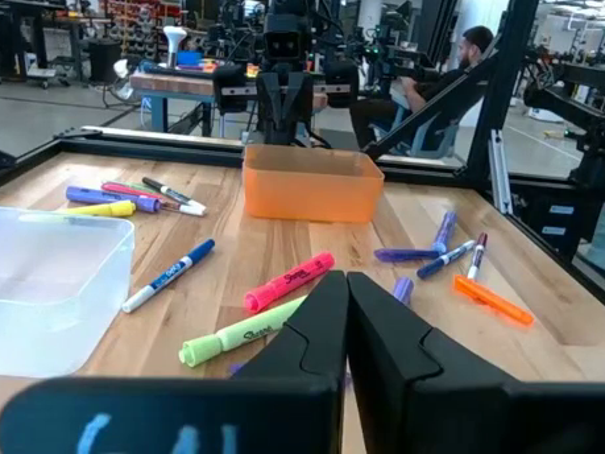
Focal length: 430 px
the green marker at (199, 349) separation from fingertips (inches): 9
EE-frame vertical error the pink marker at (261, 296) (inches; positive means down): 5
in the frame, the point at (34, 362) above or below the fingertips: below
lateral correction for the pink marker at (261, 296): left
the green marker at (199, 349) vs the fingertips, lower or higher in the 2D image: lower
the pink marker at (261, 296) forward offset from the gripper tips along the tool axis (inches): 9
